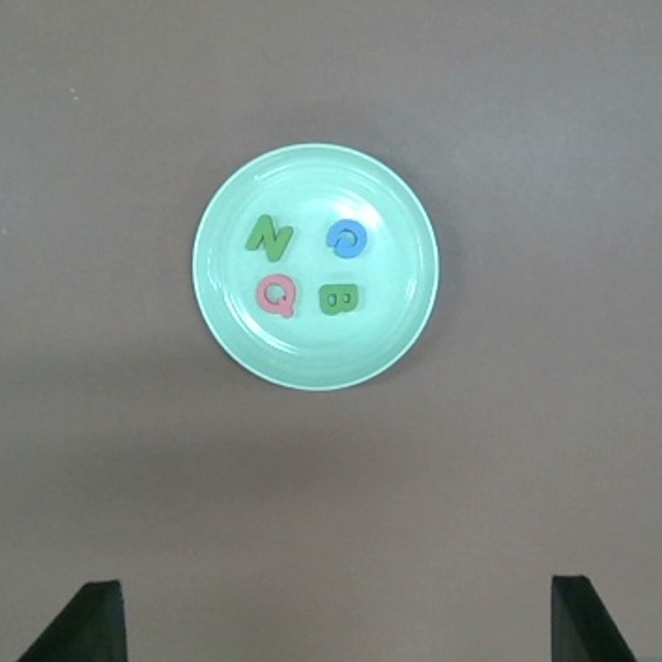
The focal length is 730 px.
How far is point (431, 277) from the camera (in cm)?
58.7
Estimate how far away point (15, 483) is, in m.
0.632
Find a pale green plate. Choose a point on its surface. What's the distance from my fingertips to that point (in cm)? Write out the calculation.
Where the fingertips would meet: pixel (338, 590), depth ≈ 16.4 cm
Pale green plate: pixel (316, 259), depth ≈ 60.4 cm
Forward = object depth - fingertip depth = 60.4 - 16.4 = 44.0 cm
Right of the fingertips ≈ -4.6 cm
Down from the fingertips ≈ -11.6 cm
Total distance = √(forward² + right² + down²) = √(44.0² + (-4.6)² + (-11.6)²) = 45.7 cm
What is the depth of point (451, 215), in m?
0.602
